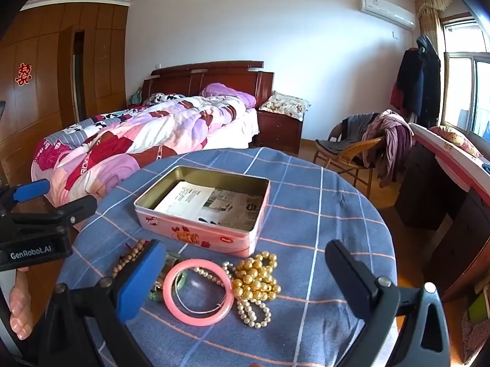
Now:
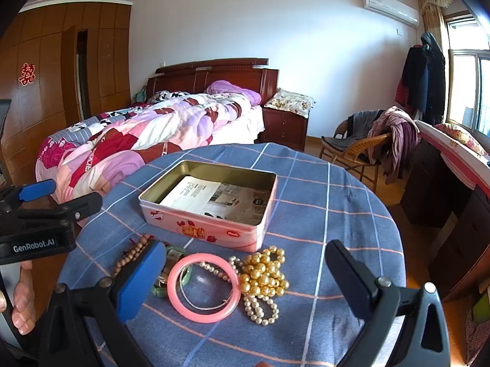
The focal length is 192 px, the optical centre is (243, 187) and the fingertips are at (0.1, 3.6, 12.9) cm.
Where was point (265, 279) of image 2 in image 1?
[257, 284]
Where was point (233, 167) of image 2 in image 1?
[227, 173]
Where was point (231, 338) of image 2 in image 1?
[225, 340]
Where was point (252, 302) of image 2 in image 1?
[245, 306]
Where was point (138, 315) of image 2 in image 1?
[136, 318]
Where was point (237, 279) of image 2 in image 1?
[231, 283]
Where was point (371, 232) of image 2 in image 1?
[363, 237]
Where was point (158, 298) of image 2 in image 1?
[155, 302]
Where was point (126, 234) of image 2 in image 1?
[122, 239]
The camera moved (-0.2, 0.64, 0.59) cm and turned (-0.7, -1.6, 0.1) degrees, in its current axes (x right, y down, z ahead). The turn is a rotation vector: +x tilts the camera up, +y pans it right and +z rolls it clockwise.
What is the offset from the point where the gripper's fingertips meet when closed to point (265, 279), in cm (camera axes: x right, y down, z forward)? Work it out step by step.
In image 1: (257, 284)
Lens distortion: small
With the camera's turn undone = (257, 284) rotated by (0.7, 1.6, -0.1) degrees = (262, 281)
Disparity in x = 262 − 265 = -3 px, too small to triangulate
Estimated depth ≈ 18.3 cm
Right of the camera ≈ 2.3 cm
Down from the camera ≈ 9.7 cm
Offset = (right, down, depth) − fingertips = (2.3, 9.7, 18.3) − (0.1, 3.6, 12.9) = (2.2, 6.1, 5.4) cm
Between the fingers? no
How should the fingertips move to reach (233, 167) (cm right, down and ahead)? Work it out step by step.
In image 1: (227, 173)
Lens distortion: small
With the camera's turn undone = (227, 173) rotated by (0.7, 1.6, -0.1) degrees = (232, 171)
Disparity in y = 171 − 167 = 4 px, too small to triangulate
Estimated depth ≈ 35.6 cm
Right of the camera = (x − centre x) × depth ÷ focal length = (233 − 243) × 35.6 ÷ 192 = -1.9 cm
Down from the camera = (y − centre y) × depth ÷ focal length = (167 − 187) × 35.6 ÷ 192 = -3.7 cm
Offset = (right, down, depth) − fingertips = (-1.9, -3.7, 35.6) − (0.1, 3.6, 12.9) = (-2.0, -7.3, 22.7) cm
Between the fingers? no
